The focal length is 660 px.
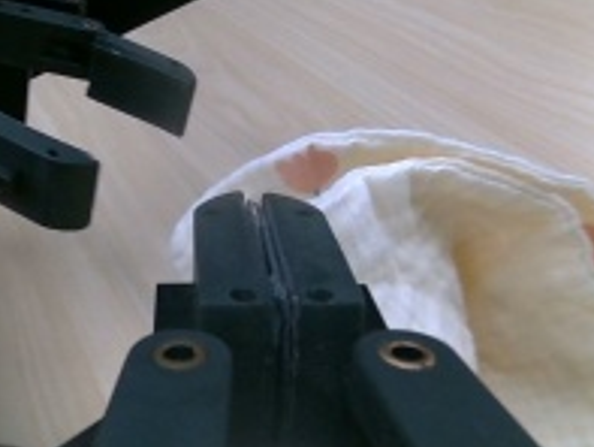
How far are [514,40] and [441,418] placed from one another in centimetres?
35.0

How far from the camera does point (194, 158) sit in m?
0.358

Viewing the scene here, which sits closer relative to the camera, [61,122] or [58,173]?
[58,173]

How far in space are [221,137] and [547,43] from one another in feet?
0.587

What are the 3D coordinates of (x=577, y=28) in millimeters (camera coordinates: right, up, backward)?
(147, 104, -372)

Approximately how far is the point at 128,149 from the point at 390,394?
0.339 meters

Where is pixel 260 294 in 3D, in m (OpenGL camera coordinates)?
(-0.005, -0.008, -0.079)

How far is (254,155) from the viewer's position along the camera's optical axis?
1.137 feet

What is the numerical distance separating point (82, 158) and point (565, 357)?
0.140 meters

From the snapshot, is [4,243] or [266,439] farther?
[4,243]

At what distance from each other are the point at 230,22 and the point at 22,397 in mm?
311

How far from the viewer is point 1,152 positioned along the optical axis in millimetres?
158

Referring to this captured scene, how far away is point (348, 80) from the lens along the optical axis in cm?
38.2

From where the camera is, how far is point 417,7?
0.427 m

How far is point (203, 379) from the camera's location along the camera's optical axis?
0.064 metres

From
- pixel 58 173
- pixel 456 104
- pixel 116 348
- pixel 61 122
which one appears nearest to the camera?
pixel 58 173

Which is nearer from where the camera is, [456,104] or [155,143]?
[456,104]

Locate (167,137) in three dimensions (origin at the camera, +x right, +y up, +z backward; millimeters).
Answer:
(-76, 51, -378)

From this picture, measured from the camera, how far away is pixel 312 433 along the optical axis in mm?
79

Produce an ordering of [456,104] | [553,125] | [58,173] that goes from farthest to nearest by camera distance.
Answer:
1. [456,104]
2. [553,125]
3. [58,173]

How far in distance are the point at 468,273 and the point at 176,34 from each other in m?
0.360

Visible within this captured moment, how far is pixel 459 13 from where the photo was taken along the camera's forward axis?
1.343 ft

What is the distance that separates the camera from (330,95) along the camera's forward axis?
37.4 cm
